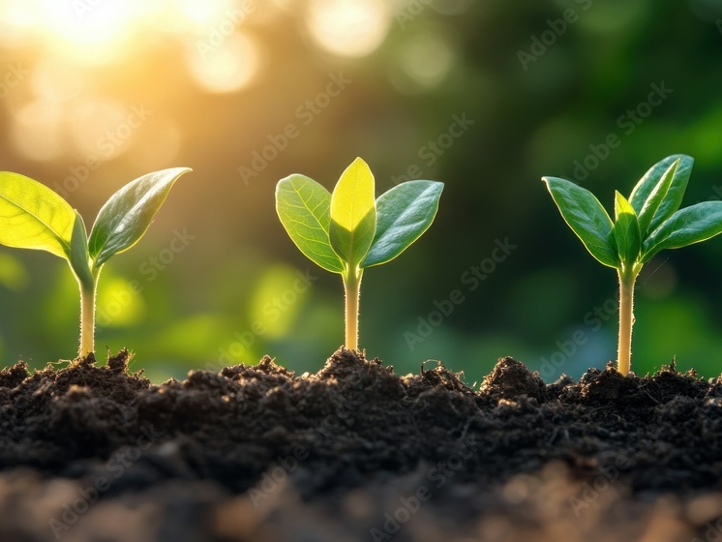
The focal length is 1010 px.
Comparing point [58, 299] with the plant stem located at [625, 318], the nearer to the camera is the plant stem located at [625, 318].
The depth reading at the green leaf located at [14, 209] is two hundred three millimetres.
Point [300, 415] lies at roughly one hundred seventy-four millimetres from the camera.
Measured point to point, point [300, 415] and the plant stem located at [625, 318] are seventy-eight millimetres apart.
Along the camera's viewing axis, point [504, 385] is two hundred five millimetres out.
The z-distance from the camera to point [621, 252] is two hundred eleven millimetres.
